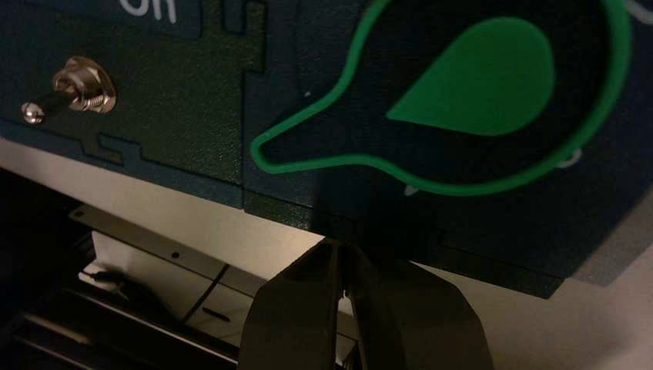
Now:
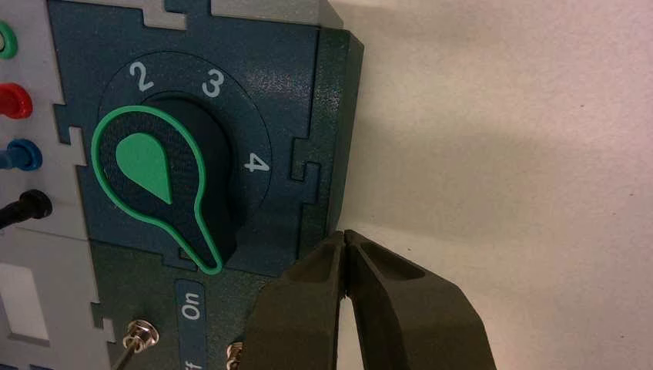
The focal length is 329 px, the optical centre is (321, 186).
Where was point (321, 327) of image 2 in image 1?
on the gripper
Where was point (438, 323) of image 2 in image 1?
on the gripper
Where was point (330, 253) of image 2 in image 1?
on the gripper
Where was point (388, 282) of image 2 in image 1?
on the gripper
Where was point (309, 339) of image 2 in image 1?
on the gripper
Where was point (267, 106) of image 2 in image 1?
out of view
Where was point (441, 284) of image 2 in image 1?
on the gripper
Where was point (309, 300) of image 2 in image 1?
on the gripper
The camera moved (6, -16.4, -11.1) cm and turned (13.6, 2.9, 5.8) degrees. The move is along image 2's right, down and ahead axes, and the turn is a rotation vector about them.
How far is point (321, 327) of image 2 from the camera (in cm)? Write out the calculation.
In image 1: it moves with the camera, so can't triangulate
Depth by eye: about 7.0 cm
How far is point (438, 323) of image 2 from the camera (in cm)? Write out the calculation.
In image 1: it moves with the camera, so can't triangulate
Depth by eye: about 7.0 cm
